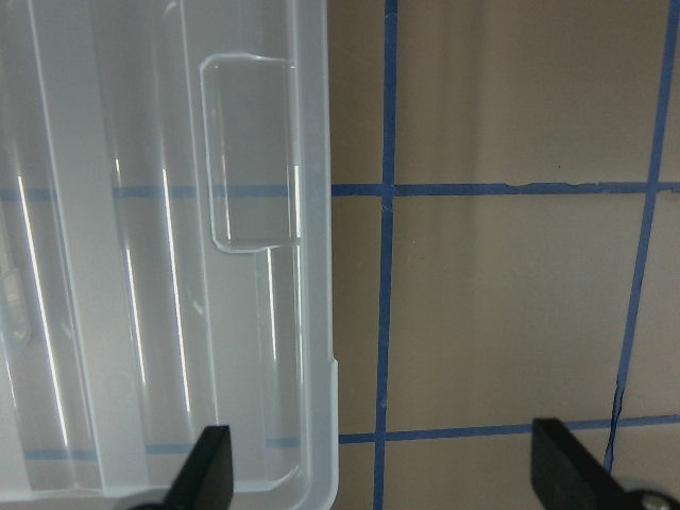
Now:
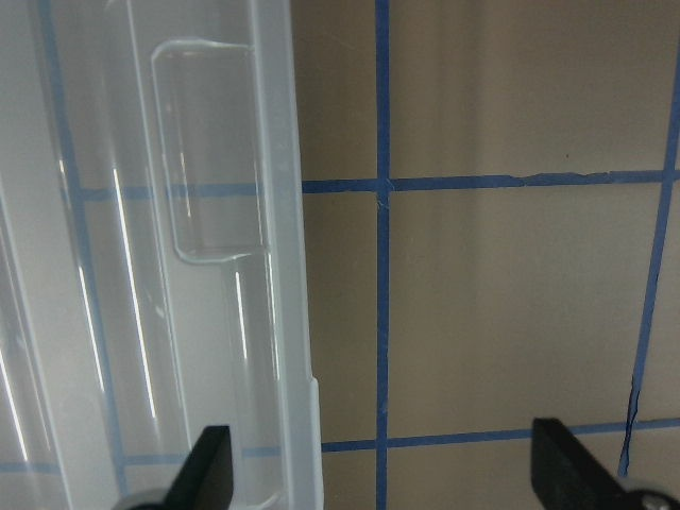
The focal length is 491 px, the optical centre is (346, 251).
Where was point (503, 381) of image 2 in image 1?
[496, 379]
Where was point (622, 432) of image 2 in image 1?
[607, 429]
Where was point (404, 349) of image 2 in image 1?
[403, 346]
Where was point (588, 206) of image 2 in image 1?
[577, 214]
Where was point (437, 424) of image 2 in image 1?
[433, 419]
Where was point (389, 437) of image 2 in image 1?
[387, 430]
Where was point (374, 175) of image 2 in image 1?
[379, 181]
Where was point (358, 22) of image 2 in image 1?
[368, 38]
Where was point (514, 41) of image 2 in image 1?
[512, 59]
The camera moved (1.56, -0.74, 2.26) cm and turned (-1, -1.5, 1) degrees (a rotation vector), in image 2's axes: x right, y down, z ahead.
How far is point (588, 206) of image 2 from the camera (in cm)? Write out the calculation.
Same point in image 1: (577, 214)
Lens distortion: small
Without the rotation = (577, 214) rotated by (1, 1.5, -1) degrees = (593, 201)
Parallax in x = 593 - 588 = 5 px, too small to triangulate
Estimated depth: about 41.0 cm
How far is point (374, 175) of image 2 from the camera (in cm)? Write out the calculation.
Same point in image 1: (379, 181)
Lens distortion: small
Without the rotation = (379, 181) rotated by (1, 1.5, -1) degrees = (391, 171)
Parallax in x = 391 - 374 = 17 px
Pixels from centre = 391 - 346 = 45 px
Depth = (focal length * move right - pixels from centre * move ahead) / parallax = (491 * 1.56 - 45 * 2.26) / 17 = (765.96 - 101.7) / 17 = 664.26 / 17 = 39.1 cm
